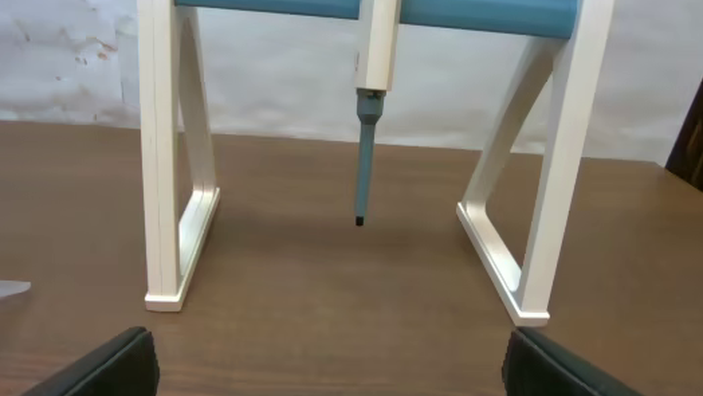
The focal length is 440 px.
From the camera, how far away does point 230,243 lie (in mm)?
401

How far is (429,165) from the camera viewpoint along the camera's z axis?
0.59 meters

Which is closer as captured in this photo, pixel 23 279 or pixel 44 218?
pixel 23 279

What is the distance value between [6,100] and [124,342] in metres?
0.64

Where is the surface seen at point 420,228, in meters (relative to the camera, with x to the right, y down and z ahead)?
(0.071, 0.032, 0.459)

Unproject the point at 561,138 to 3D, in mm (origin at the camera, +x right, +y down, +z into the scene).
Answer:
(143, -40, 306)

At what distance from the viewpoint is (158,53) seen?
0.26 m

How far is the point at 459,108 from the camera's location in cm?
62.7

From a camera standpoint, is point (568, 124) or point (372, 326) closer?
point (568, 124)

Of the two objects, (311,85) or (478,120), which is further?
(478,120)

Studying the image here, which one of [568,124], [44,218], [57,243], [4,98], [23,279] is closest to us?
[568,124]

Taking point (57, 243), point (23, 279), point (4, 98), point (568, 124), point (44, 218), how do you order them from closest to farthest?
point (568, 124) → point (23, 279) → point (57, 243) → point (44, 218) → point (4, 98)

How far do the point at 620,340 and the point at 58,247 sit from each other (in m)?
0.47

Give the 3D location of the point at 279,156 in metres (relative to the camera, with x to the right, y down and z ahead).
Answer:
(-0.094, -0.054, 0.566)

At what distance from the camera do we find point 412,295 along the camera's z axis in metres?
0.37

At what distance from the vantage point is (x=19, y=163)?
0.48 m

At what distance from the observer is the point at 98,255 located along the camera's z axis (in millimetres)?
364

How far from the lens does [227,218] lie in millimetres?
434

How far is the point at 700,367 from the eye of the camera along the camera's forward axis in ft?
1.12

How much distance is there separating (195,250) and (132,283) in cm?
5.5

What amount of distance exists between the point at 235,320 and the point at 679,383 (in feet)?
1.06

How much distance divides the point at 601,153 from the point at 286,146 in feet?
1.61

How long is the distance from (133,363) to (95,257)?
0.32 m
